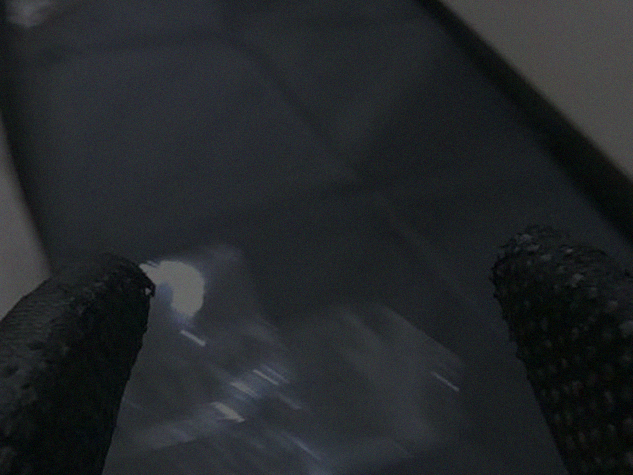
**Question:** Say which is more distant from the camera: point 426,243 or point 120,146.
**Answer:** Point 120,146.

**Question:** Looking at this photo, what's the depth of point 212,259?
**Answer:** 24.7 centimeters.

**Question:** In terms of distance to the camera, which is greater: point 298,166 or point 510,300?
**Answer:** Point 298,166.

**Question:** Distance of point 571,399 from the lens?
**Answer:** 7.9 centimeters.

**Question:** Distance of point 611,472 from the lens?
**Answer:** 7.2 centimeters.

